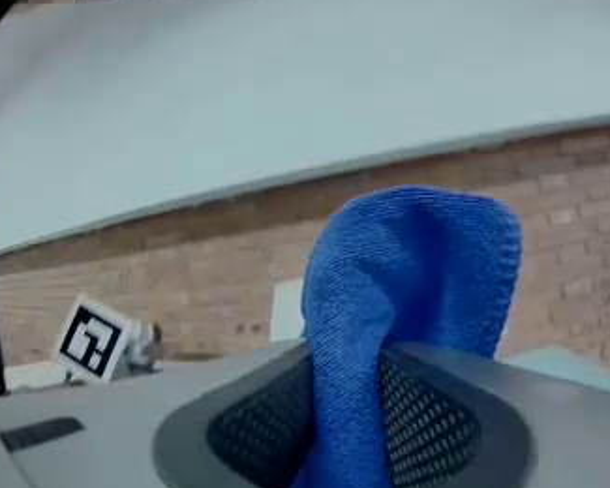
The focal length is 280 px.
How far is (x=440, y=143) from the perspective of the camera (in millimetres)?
740

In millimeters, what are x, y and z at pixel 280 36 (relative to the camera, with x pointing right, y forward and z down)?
(-115, 912, -777)

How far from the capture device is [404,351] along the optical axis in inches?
3.71

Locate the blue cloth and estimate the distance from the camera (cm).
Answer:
(402,280), 10.2 cm

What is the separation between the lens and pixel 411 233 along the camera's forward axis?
0.098m

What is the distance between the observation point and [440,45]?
727mm

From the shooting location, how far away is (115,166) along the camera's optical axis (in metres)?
1.115

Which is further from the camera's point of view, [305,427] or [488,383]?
[305,427]

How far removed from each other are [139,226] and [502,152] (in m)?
1.484

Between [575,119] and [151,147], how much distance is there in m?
1.538

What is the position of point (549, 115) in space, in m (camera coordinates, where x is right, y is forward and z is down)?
(0.736, 0.613, -0.377)

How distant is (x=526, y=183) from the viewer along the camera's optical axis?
746 millimetres

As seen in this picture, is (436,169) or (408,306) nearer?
(408,306)

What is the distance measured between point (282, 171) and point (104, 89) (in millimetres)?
1194

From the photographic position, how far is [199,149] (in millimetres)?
971

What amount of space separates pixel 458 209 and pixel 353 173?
0.876 meters

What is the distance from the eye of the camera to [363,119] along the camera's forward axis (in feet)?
2.602

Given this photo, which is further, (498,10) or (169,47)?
(169,47)
